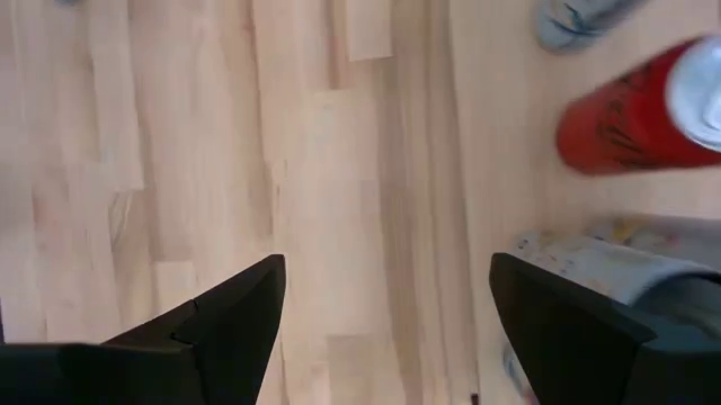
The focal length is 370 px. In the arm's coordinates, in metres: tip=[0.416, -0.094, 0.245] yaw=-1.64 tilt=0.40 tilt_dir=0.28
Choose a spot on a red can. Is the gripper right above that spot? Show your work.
Red can: at (642, 125)
Going straight down, the gripper lands at: (405, 227)
Gap right in the picture: about 0.122 m
Gap up in the picture: about 0.061 m
Picture right, in the arm's axes = (cos(yaw), sin(yaw)) = (cos(-1.64), sin(-1.64)) = (-0.069, -0.998)
Picture up, in the arm's axes = (-sin(yaw), cos(yaw)) = (0.998, -0.069)
Move = gap right * picture right + gap up * picture up = 0.122 * (-0.069, -0.998) + 0.061 * (0.998, -0.069) = (0.052, -0.126) m
Goal = tip + move = (0.416, -0.094) + (0.052, -0.126) = (0.468, -0.220) m
Length of the move = sqrt(0.052^2 + (-0.126)^2) = 0.136 m
Lined up (within 0.02 m)? 0.136 >= 0.02, so no
